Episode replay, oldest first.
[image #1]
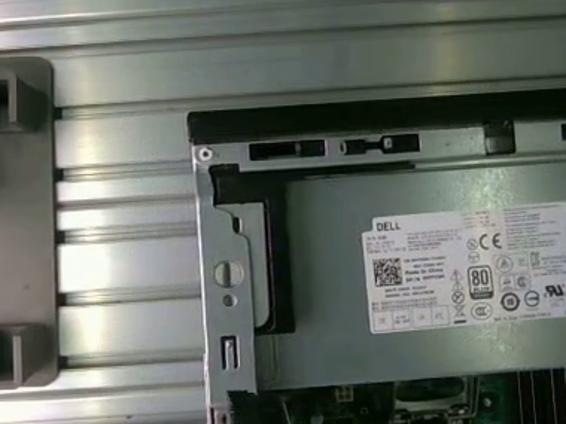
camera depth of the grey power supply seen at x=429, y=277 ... 22.6 cm
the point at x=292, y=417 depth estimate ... 36.0 cm
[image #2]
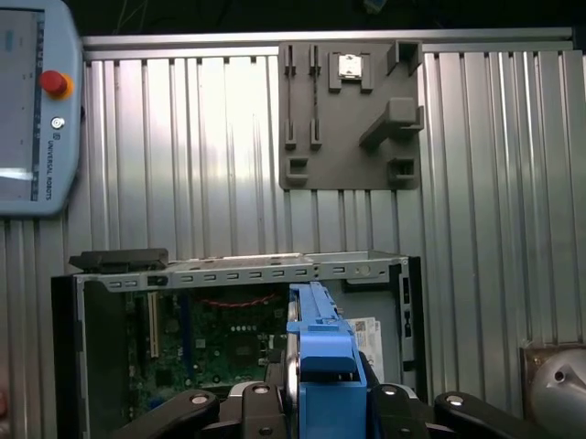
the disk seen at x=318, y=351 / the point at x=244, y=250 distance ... 41.6 cm
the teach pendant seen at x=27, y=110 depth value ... 48.6 cm
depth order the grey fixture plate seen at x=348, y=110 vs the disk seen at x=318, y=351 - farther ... the grey fixture plate
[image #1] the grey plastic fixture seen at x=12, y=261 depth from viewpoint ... 35.1 cm
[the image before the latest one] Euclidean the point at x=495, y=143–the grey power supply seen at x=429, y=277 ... 5.3 cm
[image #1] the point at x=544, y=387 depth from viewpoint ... 37.7 cm
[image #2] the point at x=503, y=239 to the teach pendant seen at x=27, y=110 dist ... 70.5 cm
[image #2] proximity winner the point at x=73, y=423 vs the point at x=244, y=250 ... the point at x=73, y=423
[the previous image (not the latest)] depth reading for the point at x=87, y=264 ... 36.3 cm
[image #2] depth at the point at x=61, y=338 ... 34.2 cm
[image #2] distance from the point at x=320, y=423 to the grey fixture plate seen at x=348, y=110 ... 48.4 cm
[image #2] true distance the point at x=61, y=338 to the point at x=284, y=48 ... 46.1 cm
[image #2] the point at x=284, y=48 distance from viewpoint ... 52.7 cm
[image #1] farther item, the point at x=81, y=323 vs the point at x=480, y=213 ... the point at x=81, y=323
